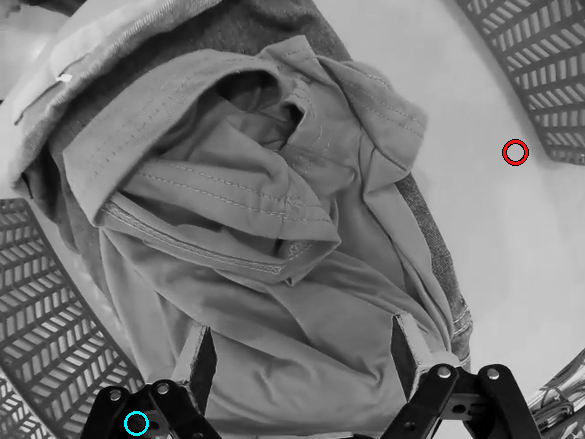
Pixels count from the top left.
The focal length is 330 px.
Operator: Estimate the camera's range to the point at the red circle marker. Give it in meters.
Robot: 0.221 m.
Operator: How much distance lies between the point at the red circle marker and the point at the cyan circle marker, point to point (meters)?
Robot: 0.296 m.
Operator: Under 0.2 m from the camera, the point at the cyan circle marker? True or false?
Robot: True.
